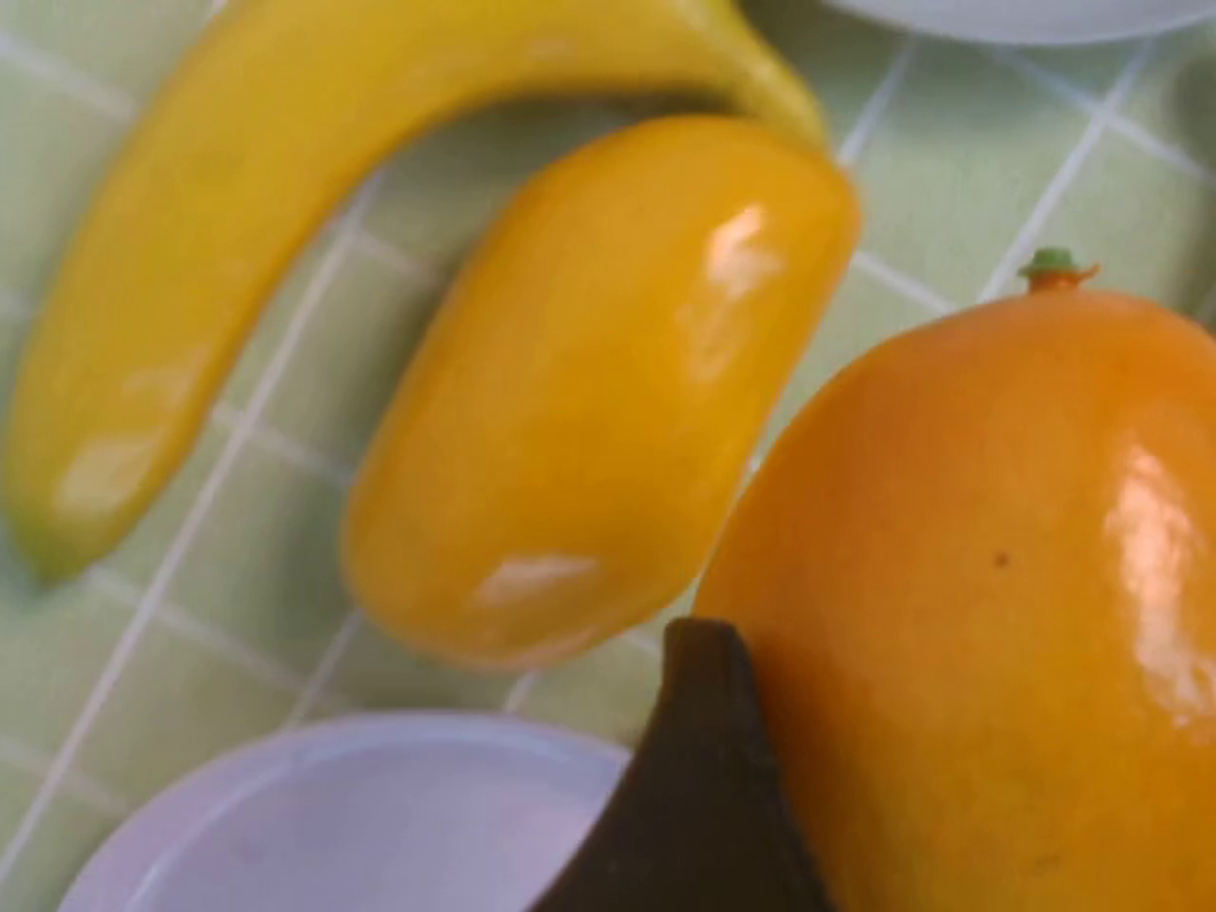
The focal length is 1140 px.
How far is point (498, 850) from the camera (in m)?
0.270
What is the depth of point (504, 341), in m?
0.206
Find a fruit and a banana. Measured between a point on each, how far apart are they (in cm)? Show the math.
Fruit: at (546, 483), depth ≈ 20.5 cm
Banana: at (297, 94), depth ≈ 21.4 cm
Offset in the image plane ≈ 8.6 cm
Depth offset = 21.4 − 20.5 = 0.9 cm
Total distance = √(offset in the image plane² + depth offset²) = √(8.6² + 0.9²) = 8.6 cm
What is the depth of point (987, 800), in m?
0.088
